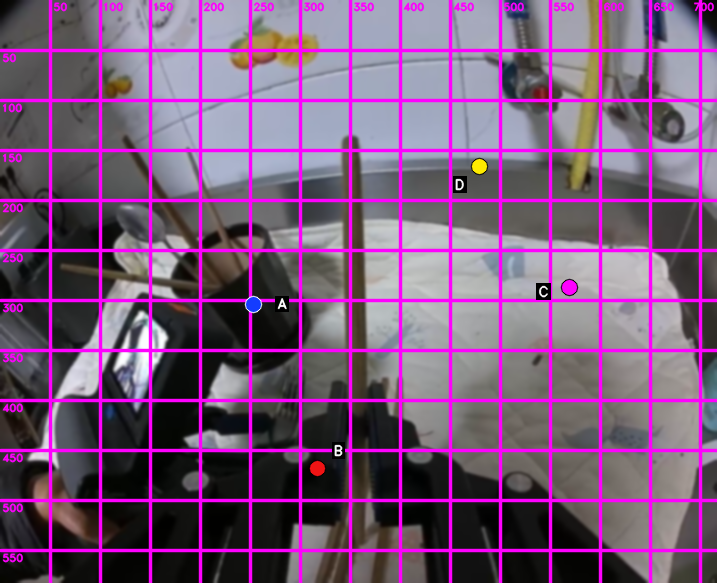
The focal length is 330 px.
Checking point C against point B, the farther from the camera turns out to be point C.
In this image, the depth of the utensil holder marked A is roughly 26.1 centimetres.
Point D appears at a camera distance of 29.4 centimetres.
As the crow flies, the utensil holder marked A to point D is 25.4 centimetres.
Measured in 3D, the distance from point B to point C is 32.1 centimetres.
